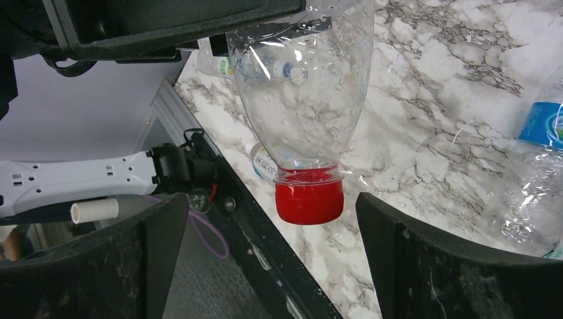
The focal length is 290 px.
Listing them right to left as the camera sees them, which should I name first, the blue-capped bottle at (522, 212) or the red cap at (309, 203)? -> The blue-capped bottle.
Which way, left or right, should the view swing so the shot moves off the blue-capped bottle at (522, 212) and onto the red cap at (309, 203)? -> Left.
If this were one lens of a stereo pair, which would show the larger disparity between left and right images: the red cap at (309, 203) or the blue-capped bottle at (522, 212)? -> The red cap.
